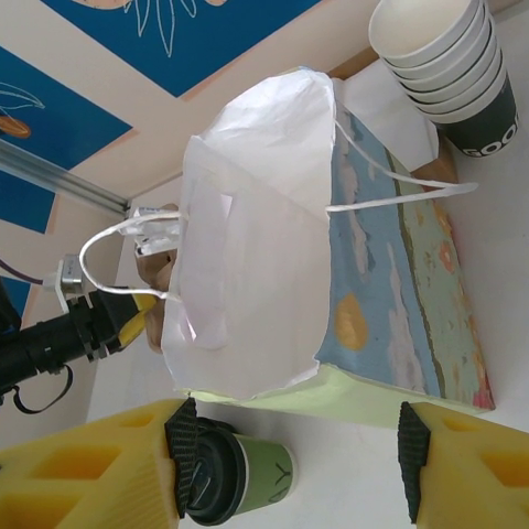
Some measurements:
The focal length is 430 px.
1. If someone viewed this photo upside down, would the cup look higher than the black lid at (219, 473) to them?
No.
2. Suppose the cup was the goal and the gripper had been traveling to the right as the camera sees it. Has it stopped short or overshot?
Stopped short.
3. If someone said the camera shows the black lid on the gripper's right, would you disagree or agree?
Disagree.
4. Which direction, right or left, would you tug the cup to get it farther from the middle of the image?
Right.
